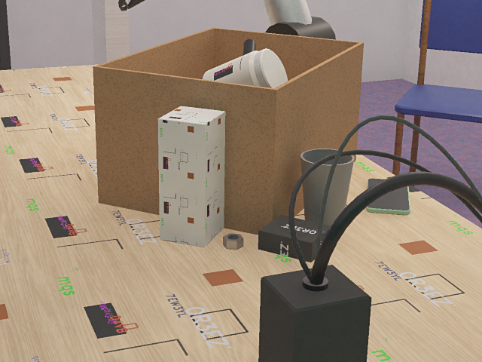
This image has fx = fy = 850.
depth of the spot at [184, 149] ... 1.2 m
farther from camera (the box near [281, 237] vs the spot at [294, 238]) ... the box near [281, 237]
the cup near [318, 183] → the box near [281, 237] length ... 0.1 m
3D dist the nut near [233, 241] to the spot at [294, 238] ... 0.4 m
